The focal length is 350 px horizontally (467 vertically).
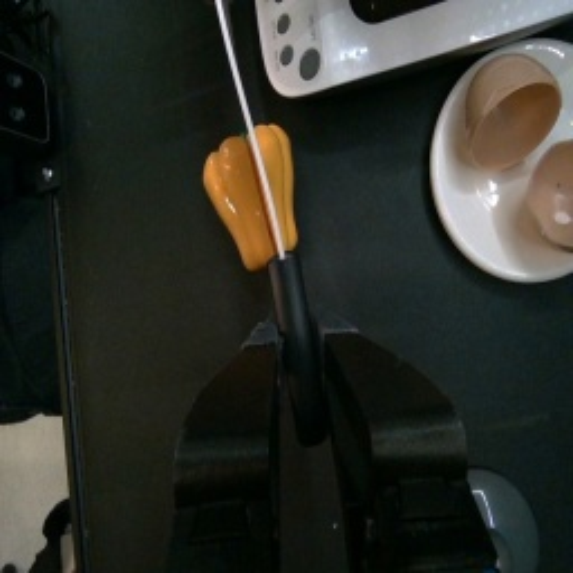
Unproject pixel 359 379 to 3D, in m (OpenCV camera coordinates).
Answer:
(0.019, 0.018, 0.090)

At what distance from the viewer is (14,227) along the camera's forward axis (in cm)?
36.7

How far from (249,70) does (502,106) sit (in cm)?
16.0

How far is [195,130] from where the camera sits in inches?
9.96

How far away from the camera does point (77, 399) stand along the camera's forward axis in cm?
26.3

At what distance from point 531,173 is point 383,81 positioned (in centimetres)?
9.6

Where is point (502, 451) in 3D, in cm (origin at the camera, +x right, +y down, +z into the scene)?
(12.6, 7.1, 20.2)

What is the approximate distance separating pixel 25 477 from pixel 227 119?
99.6 centimetres

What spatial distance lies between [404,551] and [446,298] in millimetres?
169

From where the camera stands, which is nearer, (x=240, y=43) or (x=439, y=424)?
(x=439, y=424)

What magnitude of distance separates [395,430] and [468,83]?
0.620 feet

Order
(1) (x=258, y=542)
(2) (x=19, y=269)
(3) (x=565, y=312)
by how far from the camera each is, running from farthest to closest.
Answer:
1. (2) (x=19, y=269)
2. (3) (x=565, y=312)
3. (1) (x=258, y=542)

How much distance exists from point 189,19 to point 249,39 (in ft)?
0.166

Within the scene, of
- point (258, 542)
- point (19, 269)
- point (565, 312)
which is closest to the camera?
point (258, 542)

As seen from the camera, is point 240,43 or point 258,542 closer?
point 258,542

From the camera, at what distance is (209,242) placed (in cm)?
24.7

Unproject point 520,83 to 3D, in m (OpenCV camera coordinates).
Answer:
(0.114, -0.074, 0.168)

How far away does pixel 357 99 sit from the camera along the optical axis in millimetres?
229

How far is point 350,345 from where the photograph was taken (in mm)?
106

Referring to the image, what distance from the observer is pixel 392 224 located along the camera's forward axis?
0.725 feet

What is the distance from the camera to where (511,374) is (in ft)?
0.666

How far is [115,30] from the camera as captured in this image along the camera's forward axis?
27.3cm
